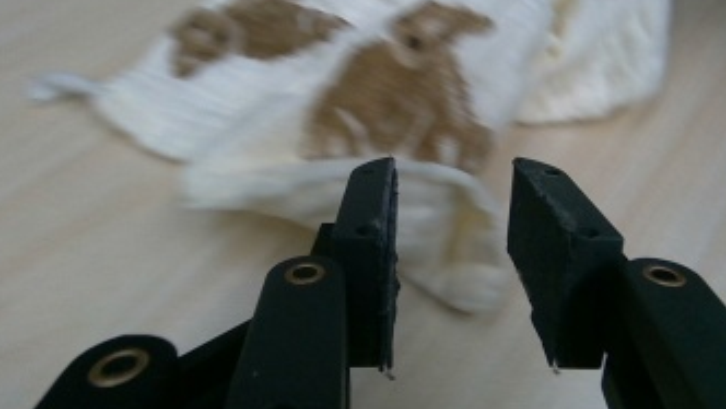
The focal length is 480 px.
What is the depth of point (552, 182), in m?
0.09
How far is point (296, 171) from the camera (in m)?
0.12
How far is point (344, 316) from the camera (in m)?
0.06
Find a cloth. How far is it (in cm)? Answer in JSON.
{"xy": [377, 47], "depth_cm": 15.6}
